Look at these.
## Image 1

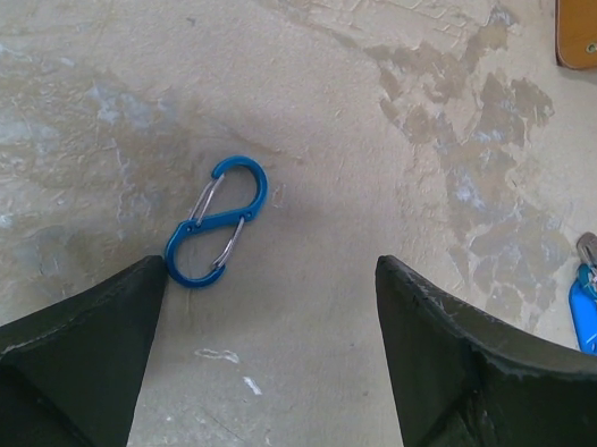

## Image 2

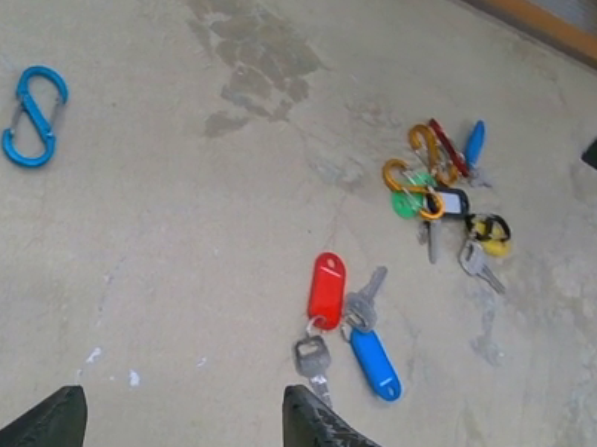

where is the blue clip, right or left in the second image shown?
left
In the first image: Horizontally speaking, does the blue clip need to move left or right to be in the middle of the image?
right
